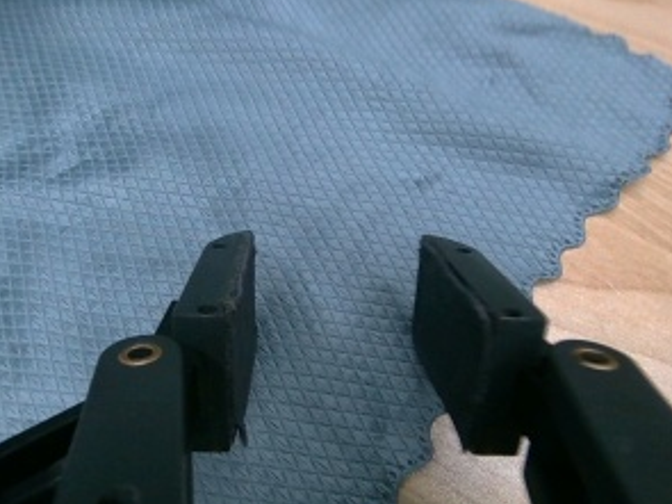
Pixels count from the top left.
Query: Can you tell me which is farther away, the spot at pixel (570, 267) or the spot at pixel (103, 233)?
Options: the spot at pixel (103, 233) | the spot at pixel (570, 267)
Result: the spot at pixel (570, 267)
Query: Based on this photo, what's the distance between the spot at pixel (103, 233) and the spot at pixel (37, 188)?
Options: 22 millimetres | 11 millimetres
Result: 22 millimetres
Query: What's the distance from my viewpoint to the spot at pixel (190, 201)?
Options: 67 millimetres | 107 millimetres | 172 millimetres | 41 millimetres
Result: 107 millimetres
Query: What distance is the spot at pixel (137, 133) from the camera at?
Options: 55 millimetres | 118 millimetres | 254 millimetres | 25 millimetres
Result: 118 millimetres
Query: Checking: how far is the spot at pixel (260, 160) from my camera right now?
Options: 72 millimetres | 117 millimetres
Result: 117 millimetres
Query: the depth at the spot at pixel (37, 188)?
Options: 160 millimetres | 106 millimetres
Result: 106 millimetres
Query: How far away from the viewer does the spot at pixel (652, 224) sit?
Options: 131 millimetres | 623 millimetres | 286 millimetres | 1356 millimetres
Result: 131 millimetres
